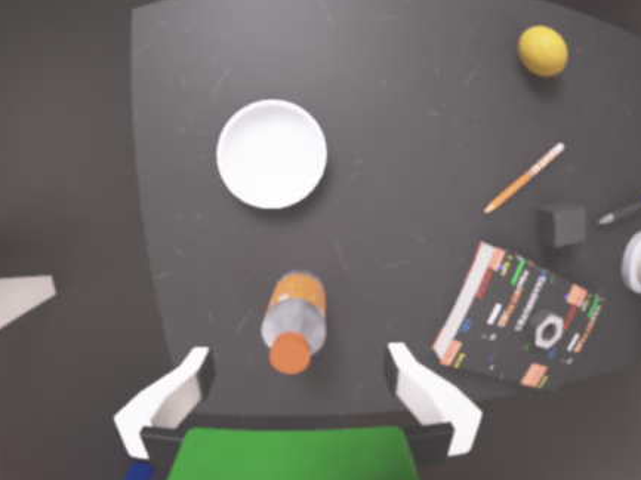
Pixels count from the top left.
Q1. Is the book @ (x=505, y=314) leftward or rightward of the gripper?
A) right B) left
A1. A

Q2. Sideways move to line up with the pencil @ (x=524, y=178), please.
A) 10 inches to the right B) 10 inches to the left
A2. A

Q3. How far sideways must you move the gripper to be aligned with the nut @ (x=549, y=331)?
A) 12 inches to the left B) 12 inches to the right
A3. B

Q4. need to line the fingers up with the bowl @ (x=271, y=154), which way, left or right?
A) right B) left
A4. B

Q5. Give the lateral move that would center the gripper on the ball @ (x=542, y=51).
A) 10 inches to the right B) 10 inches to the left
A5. A

